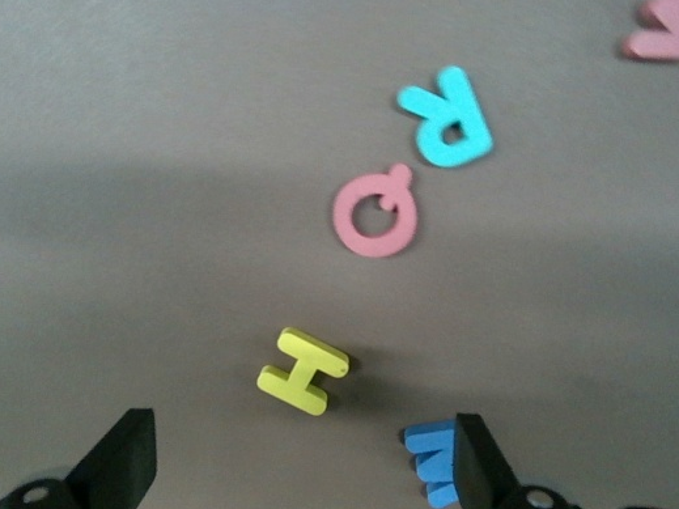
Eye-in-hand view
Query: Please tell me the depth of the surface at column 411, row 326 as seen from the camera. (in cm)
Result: Maybe 21.4 centimetres.
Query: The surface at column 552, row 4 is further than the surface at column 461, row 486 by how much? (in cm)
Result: Depth difference is 4.1 centimetres.
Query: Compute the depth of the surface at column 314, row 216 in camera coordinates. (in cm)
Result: The camera is 20.5 centimetres from the surface at column 314, row 216.
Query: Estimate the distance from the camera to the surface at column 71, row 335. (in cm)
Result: Looks like 22.3 centimetres.
